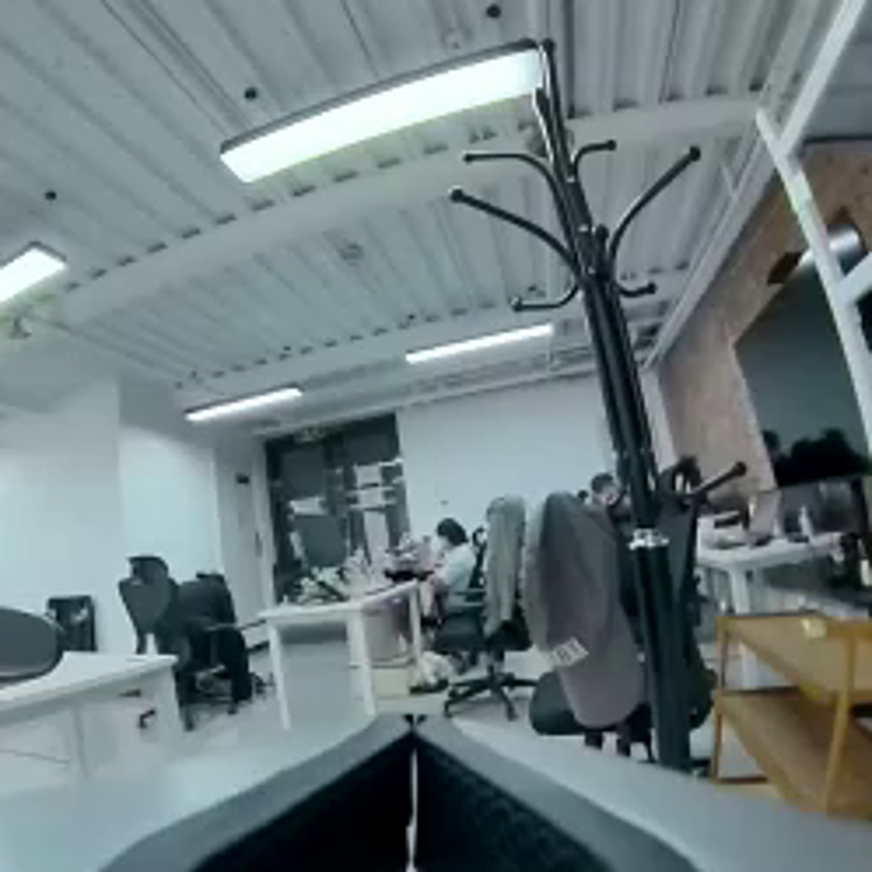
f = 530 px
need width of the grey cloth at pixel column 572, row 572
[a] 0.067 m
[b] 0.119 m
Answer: b
